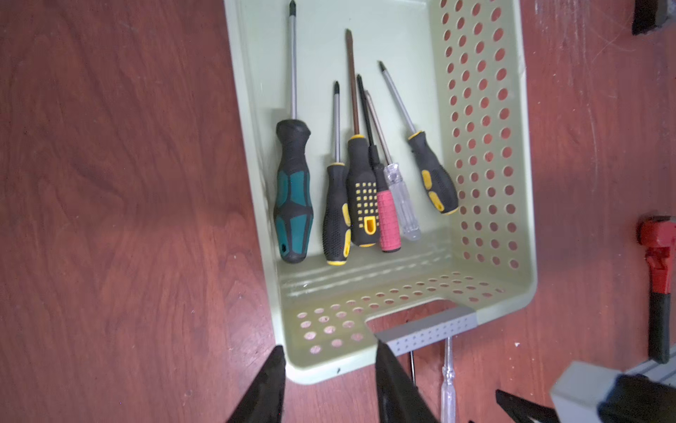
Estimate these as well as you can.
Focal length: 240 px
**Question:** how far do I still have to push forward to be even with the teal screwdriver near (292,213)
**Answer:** 4.0 in.

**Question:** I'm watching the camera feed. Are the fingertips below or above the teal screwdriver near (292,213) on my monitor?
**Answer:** Below.

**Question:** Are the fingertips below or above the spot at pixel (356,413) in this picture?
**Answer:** Above.

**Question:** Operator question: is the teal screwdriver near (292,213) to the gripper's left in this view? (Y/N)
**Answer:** Y.

